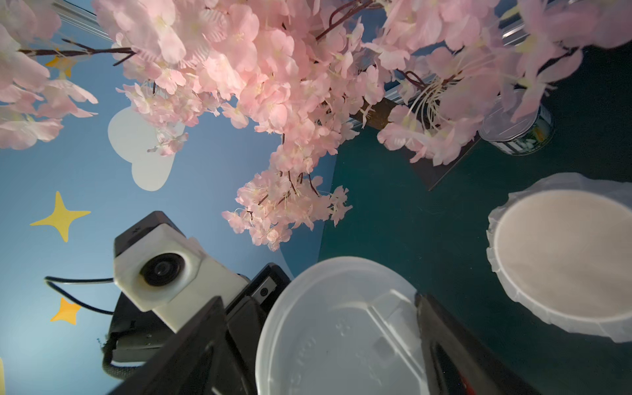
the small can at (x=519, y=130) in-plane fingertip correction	Right by 0.28 metres, then up by 0.02 metres.
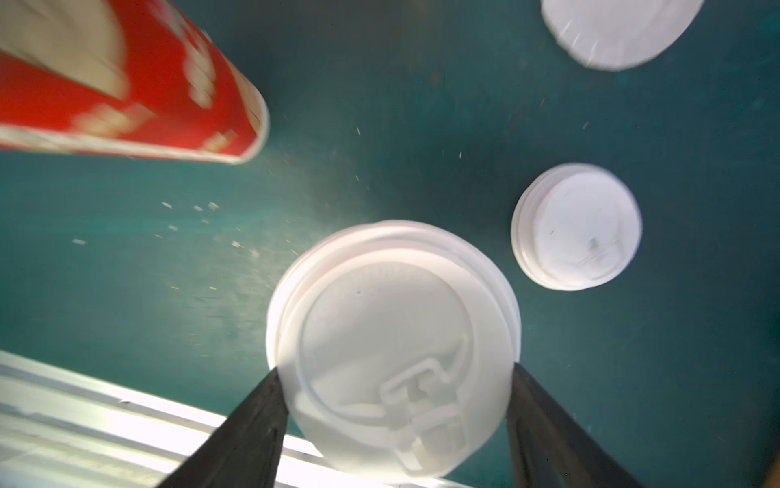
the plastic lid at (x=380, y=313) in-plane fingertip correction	Left by 0.00 metres, then up by 0.03 metres.
